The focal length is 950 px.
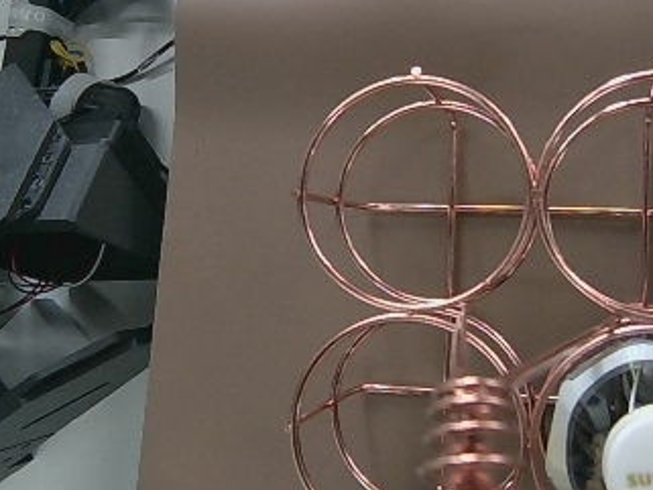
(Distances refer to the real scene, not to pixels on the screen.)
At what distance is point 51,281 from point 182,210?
0.383ft

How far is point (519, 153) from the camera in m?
0.448

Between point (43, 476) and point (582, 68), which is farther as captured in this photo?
point (43, 476)

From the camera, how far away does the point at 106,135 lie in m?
0.501

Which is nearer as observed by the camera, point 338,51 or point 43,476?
point 338,51

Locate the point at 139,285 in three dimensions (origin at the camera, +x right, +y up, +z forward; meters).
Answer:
(-0.118, -0.026, 0.600)

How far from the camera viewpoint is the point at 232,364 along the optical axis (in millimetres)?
480

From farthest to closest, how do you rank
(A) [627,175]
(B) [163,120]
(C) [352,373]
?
(B) [163,120], (C) [352,373], (A) [627,175]

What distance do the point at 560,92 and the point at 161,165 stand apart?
250mm

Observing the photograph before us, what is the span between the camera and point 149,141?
23.58 inches

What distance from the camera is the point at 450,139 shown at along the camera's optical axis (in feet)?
1.497

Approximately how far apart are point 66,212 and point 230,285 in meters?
0.089

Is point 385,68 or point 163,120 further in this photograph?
point 163,120

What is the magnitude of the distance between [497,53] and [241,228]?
0.504 ft

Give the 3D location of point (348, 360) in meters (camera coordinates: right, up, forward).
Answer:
(0.011, -0.057, 0.466)

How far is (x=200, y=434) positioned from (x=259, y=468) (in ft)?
0.115

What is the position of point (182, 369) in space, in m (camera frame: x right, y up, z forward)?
(-0.074, -0.063, 0.486)

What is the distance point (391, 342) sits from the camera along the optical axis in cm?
46.1

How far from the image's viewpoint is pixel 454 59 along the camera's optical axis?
0.457 metres

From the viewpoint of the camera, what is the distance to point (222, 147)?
484mm

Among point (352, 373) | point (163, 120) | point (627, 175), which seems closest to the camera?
point (627, 175)

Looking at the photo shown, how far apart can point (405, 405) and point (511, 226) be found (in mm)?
100

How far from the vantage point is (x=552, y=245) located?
44.0 centimetres
